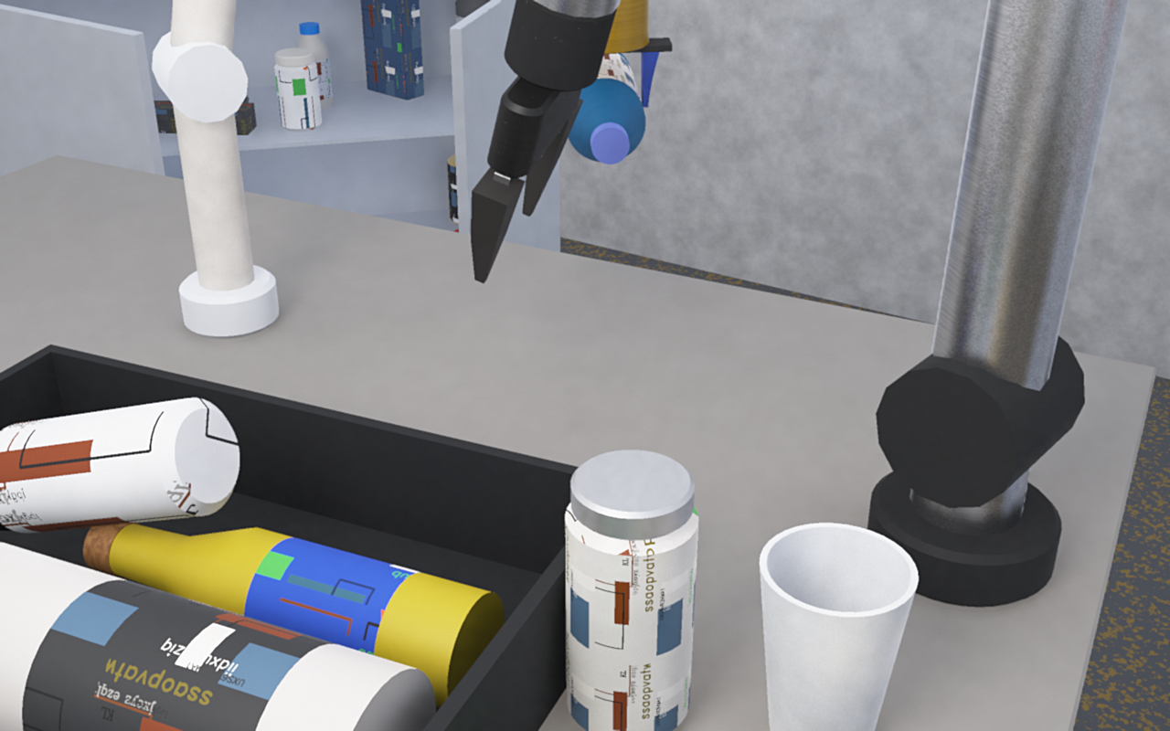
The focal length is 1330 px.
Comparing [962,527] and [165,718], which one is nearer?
[165,718]

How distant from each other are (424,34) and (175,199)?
0.98 m

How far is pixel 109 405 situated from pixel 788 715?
0.47 meters

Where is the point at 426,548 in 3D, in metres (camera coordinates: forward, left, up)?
(0.777, 0.093, -0.107)

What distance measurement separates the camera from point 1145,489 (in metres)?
2.42

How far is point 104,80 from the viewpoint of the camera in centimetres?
156.2

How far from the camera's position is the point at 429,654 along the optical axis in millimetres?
626

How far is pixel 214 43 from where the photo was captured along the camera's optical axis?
939 millimetres

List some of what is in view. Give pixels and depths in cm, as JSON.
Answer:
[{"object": "bottle", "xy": [610, 114], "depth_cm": 105.8}]

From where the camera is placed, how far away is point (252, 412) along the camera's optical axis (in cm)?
79.3

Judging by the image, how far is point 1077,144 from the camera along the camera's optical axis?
24.83 inches

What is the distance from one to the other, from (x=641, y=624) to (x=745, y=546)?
19.7 cm

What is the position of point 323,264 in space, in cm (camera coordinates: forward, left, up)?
(115.5, 22.7, 8.8)

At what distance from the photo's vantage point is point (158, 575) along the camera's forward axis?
69.9 centimetres

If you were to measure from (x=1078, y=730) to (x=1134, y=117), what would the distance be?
1315 mm

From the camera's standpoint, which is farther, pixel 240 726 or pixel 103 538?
pixel 103 538

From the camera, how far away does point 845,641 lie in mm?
583

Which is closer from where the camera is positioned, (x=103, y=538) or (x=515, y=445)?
(x=103, y=538)
